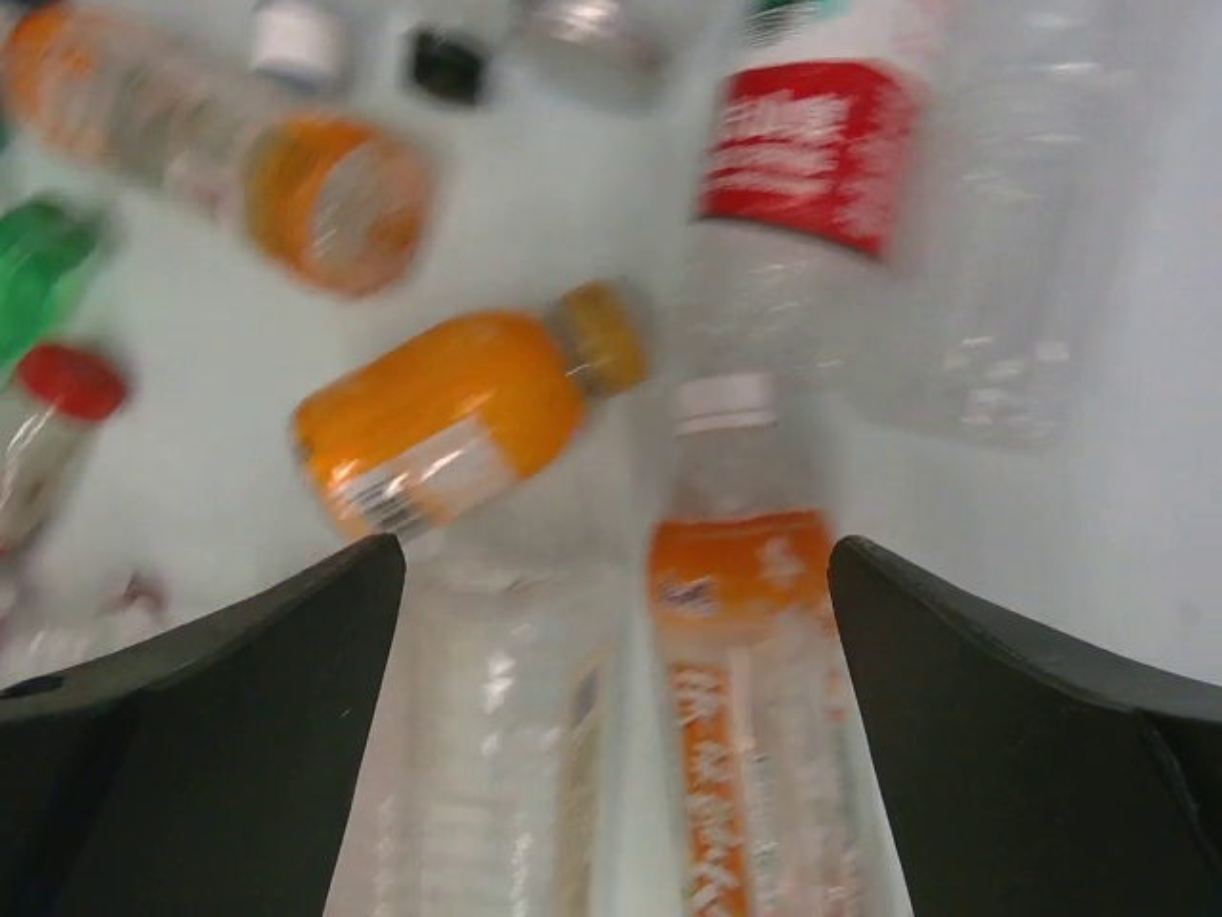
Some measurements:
What's the overall length of the orange bottle at (464, 411)? [millimeters]
=> 114
Jaw opening for the orange bottle at (464, 411)? [millimeters]
=> 57
What is the distance between the camera and the orange bottle at (464, 411)? [millimeters]
=> 238
